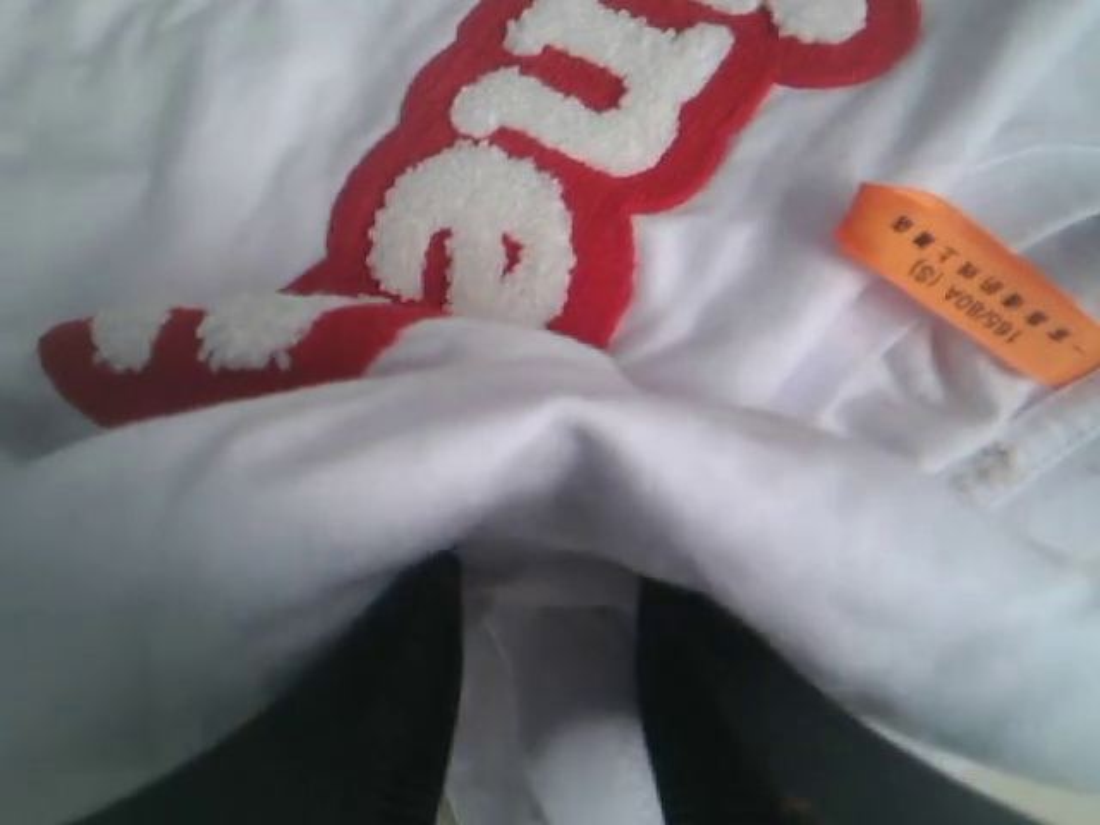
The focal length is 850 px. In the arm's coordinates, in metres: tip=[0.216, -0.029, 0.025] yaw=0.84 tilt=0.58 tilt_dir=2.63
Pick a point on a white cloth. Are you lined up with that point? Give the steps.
White cloth: pixel (784, 446)
Spot straight below the gripper: (543, 603)
Error right in the image ≈ 0.032 m
Error up in the image ≈ 0.020 m
Image right, in the arm's axes = (cos(yaw), sin(yaw)) = (cos(0.84), sin(0.84)) = (0.667, 0.745)
Image up, in the arm's axes = (-sin(yaw), cos(yaw)) = (-0.745, 0.667)
Move = error right × image right + error up × image up = 0.032 × (0.667, 0.745) + 0.020 × (-0.745, 0.667) = (0.006, 0.037) m
New position = tip + move = (0.216, -0.029) + (0.006, 0.037) = (0.222, 0.008) m
Distance to move = √(0.006² + 0.037²) = 0.037 m
Lined up (within 0.02 m)? 0.037 ≥ 0.02, so no
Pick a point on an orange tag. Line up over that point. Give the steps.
Orange tag: pixel (903, 232)
Spot straight below the gripper: (543, 603)
Error right in the image ≈ 0.058 m
Error up in the image ≈ 0.061 m
Image right, in the arm's axes = (cos(yaw), sin(yaw)) = (cos(0.84), sin(0.84)) = (0.667, 0.745)
Image up, in the arm's axes = (-sin(yaw), cos(yaw)) = (-0.745, 0.667)
Move = error right × image right + error up × image up = 0.058 × (0.667, 0.745) + 0.061 × (-0.745, 0.667) = (-0.007, 0.084) m
New position = tip + move = (0.216, -0.029) + (-0.007, 0.084) = (0.209, 0.055) m
Distance to move = √((-0.007)² + 0.084²) = 0.084 m
Lined up before the move (within 0.02 m)? 0.084 ≥ 0.02, so no
